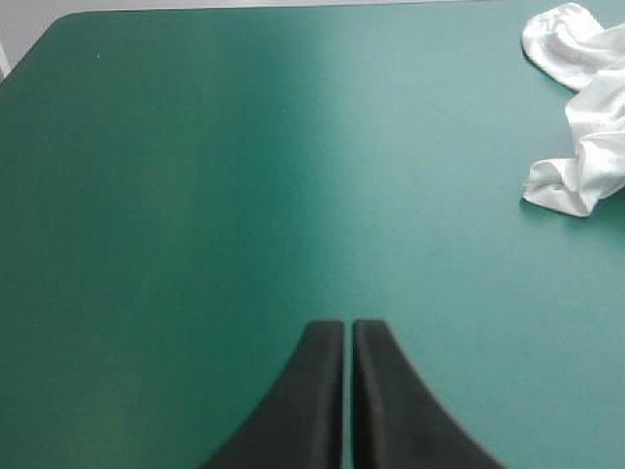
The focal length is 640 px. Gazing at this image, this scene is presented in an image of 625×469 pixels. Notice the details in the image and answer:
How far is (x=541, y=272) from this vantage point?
0.366m

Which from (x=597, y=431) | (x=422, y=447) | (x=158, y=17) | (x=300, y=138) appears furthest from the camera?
(x=158, y=17)

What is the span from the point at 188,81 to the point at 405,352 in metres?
0.356

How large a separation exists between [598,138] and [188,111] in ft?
1.054

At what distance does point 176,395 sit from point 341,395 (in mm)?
242

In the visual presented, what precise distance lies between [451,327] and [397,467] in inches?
11.17

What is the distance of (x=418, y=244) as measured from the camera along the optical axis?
0.399 m

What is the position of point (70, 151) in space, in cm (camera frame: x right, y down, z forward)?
(-18.5, -6.4, 50.5)

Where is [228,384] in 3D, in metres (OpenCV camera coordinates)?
(-0.042, 0.075, 0.331)

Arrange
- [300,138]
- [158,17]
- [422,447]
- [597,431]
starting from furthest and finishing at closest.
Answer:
[158,17] > [300,138] > [597,431] > [422,447]

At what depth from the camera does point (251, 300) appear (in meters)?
0.373

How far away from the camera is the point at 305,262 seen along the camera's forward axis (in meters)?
0.395

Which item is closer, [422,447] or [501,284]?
[422,447]

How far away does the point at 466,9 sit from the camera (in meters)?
0.677

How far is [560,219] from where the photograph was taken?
40.7cm

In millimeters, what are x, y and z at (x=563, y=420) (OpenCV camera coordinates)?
(117, 86, 302)

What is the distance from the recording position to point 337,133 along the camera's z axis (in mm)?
504

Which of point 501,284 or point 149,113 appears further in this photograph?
point 149,113

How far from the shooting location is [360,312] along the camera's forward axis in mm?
361

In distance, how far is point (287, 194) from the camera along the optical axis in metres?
0.447

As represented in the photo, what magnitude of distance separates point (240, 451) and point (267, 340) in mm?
275

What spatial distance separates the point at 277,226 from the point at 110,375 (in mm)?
138

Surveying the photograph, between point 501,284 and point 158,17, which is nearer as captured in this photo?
point 501,284
